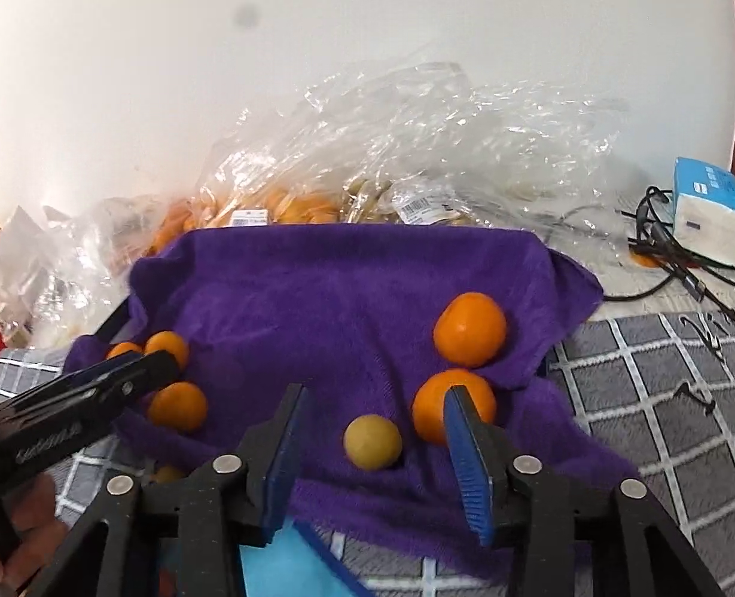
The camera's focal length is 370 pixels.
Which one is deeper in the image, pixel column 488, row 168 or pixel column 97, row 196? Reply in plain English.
The farther one is pixel column 97, row 196.

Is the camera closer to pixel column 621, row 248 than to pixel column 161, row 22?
Yes.

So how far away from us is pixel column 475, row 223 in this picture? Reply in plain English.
Approximately 0.290 metres.

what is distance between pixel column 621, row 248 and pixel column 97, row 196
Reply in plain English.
Best guess: 0.742 metres.

